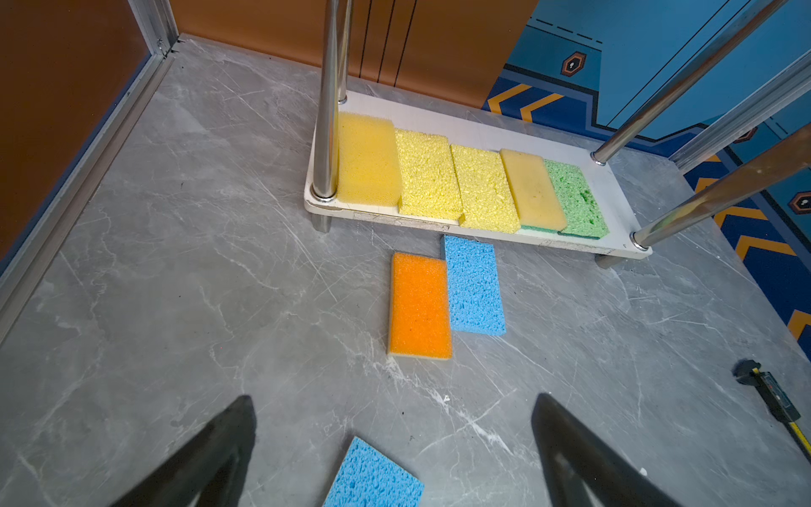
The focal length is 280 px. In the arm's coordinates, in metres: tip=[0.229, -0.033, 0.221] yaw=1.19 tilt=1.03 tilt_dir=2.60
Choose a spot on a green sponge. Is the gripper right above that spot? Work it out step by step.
Green sponge: at (575, 197)
Where the gripper would land: (334, 426)
Gap right in the picture ≈ 0.302 m
Gap up in the picture ≈ 0.258 m
Picture right, in the arm's axes = (cos(yaw), sin(yaw)) = (cos(1.19), sin(1.19)) = (0.372, 0.928)
Picture up, in the arm's axes = (-sin(yaw), cos(yaw)) = (-0.928, 0.372)
Move = gap right × picture right + gap up × picture up = 0.302 × (0.372, 0.928) + 0.258 × (-0.928, 0.372) = (-0.127, 0.376) m
Target = tip + move = (0.229, -0.033) + (-0.127, 0.376) = (0.102, 0.343) m
Length of the move = √((-0.127)² + 0.376²) = 0.397 m
Lined up (within 0.02 m)? 0.397 ≥ 0.02, so no
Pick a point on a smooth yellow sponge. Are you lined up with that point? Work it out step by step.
Smooth yellow sponge: at (368, 158)
Where the gripper would land: (334, 426)
Gap right in the picture ≈ 0.005 m
Gap up in the picture ≈ 0.242 m
Picture right, in the arm's axes = (cos(yaw), sin(yaw)) = (cos(1.19), sin(1.19)) = (0.372, 0.928)
Picture up, in the arm's axes = (-sin(yaw), cos(yaw)) = (-0.928, 0.372)
Move = gap right × picture right + gap up × picture up = 0.005 × (0.372, 0.928) + 0.242 × (-0.928, 0.372) = (-0.223, 0.095) m
Target = tip + move = (0.229, -0.033) + (-0.223, 0.095) = (0.006, 0.062) m
Length of the move = √((-0.223)² + 0.095²) = 0.242 m
Lined up (within 0.02 m)? 0.242 ≥ 0.02, so no
